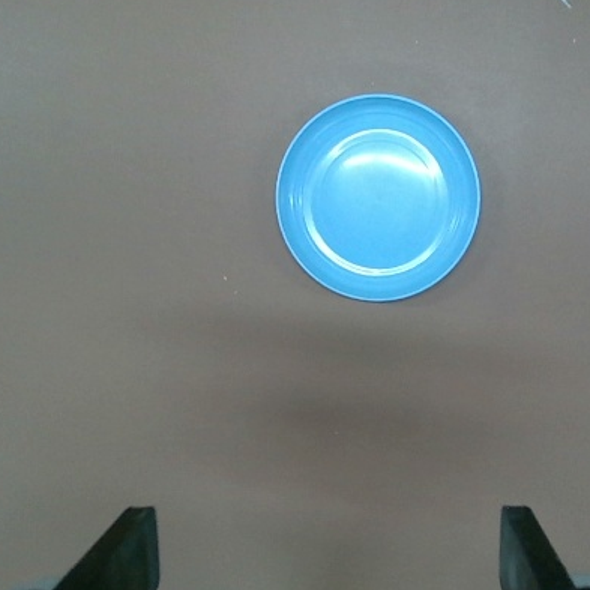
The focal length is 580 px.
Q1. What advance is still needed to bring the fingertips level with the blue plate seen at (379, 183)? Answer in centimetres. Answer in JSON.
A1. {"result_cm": 42.1}

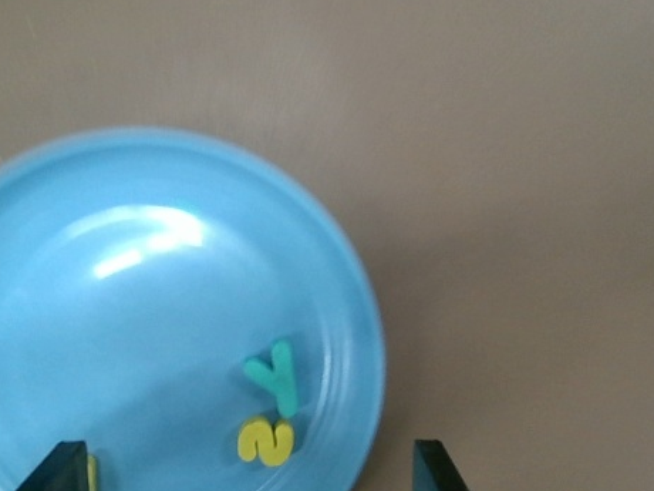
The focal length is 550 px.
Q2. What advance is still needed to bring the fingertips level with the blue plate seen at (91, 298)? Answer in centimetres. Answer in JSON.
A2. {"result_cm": 7.3}

